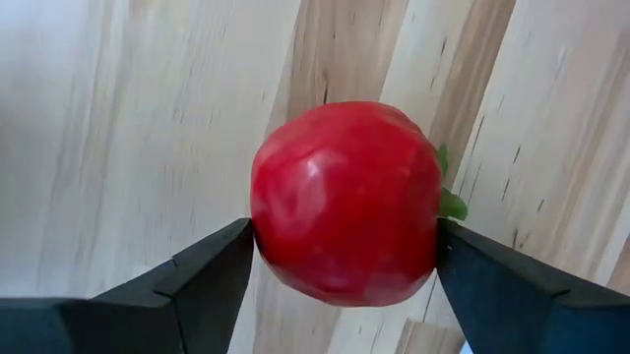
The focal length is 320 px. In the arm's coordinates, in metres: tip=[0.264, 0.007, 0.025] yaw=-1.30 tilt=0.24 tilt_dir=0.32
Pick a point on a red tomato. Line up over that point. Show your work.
Red tomato: at (344, 197)
Going straight down, the gripper lands at: (346, 235)
Error right in the image ≈ -0.002 m
Error up in the image ≈ 0.017 m
Image right, in the arm's axes = (cos(yaw), sin(yaw)) = (cos(-1.30), sin(-1.30)) = (0.267, -0.964)
Image up, in the arm's axes = (-sin(yaw), cos(yaw)) = (0.964, 0.267)
Move = error right * image right + error up * image up = -0.002 * (0.267, -0.964) + 0.017 * (0.964, 0.267) = (0.016, 0.006) m
New position = tip + move = (0.264, 0.007) + (0.016, 0.006) = (0.280, 0.013) m
Distance to move = sqrt(0.016^2 + 0.006^2) = 0.017 m
Already lined up (within 0.02 m)? 0.017 < 0.02, so yes
